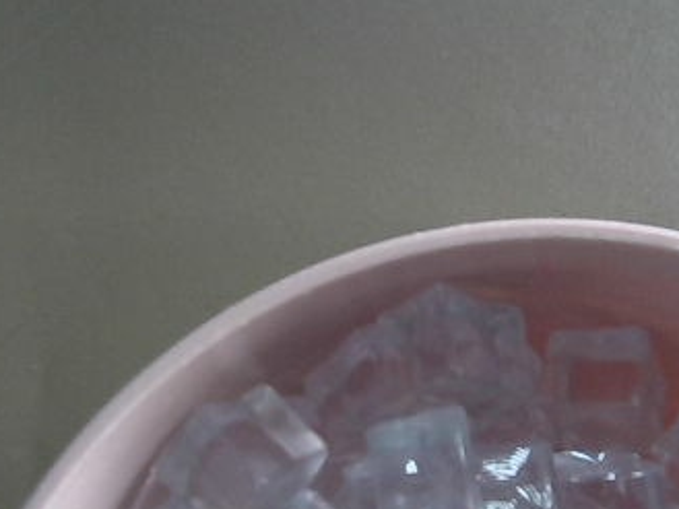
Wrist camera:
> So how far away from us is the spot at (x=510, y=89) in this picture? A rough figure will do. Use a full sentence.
Along the camera's viewing axis, the spot at (x=510, y=89) is 26 cm out.
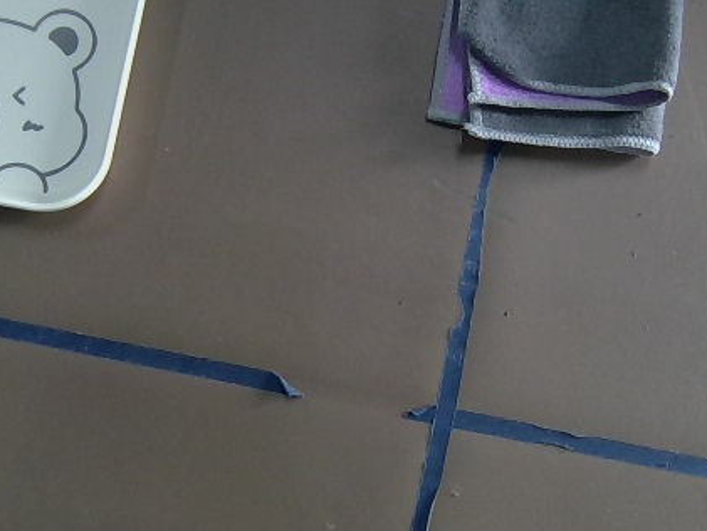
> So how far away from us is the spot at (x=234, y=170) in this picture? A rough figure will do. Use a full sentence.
Along the camera's viewing axis, the spot at (x=234, y=170) is 41 cm out.
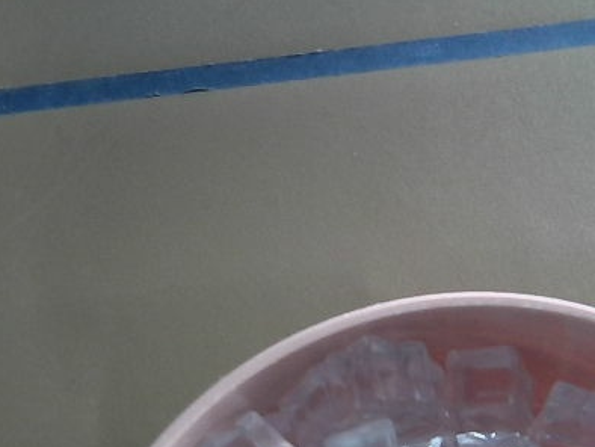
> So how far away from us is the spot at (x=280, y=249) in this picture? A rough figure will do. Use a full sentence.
Along the camera's viewing axis, the spot at (x=280, y=249) is 27 cm out.
